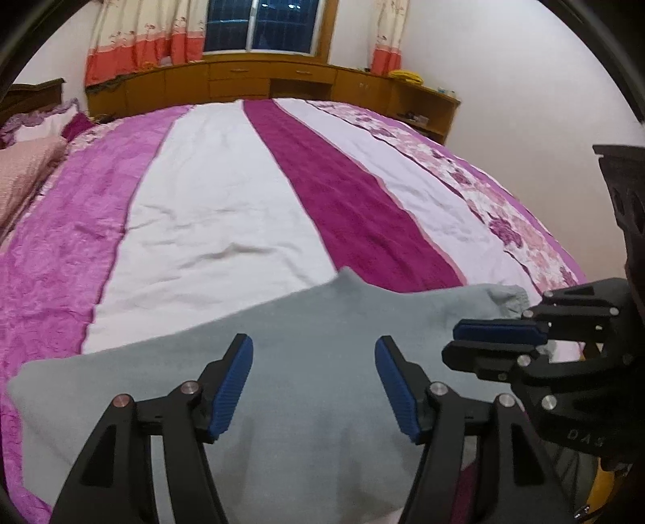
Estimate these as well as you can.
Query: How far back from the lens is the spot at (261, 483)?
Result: 0.125 m
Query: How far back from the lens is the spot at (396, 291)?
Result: 0.265 m
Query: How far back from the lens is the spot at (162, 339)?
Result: 0.178 m
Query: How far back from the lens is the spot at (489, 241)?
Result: 0.381 m
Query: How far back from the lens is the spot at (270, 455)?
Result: 0.141 m
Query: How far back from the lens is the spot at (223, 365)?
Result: 0.092 m
